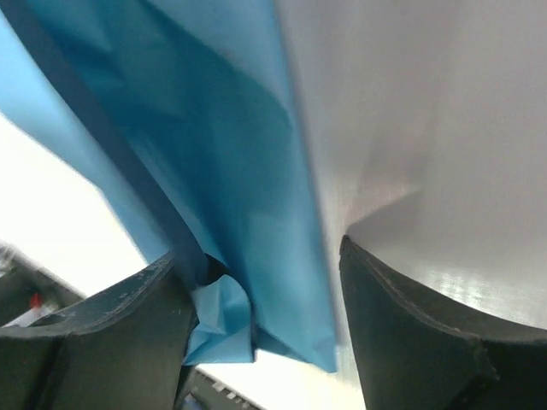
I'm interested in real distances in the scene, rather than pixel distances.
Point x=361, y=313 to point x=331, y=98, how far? 7.2 centimetres
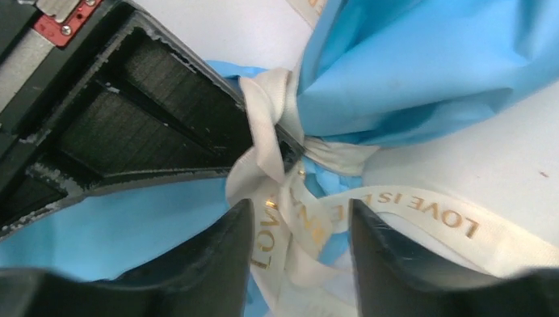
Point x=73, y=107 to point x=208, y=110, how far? 4.4 centimetres
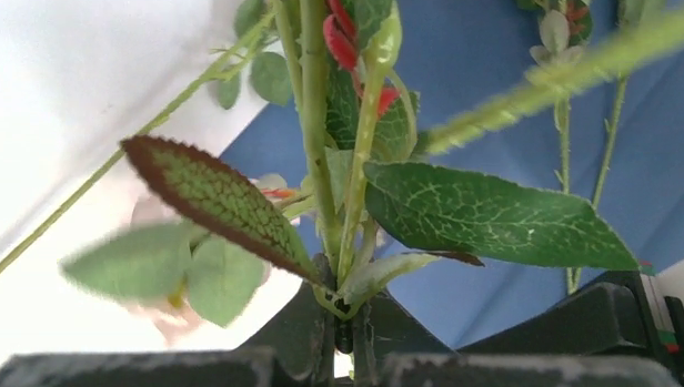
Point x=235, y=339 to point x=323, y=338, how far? 31.0 centimetres
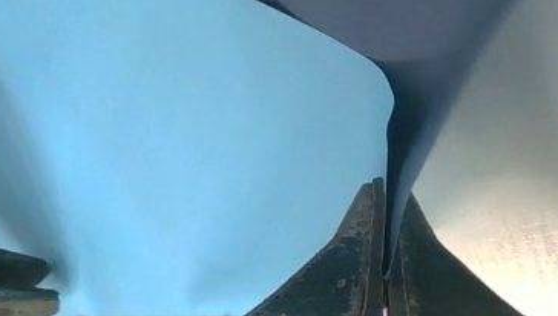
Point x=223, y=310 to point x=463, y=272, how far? 14.1 centimetres
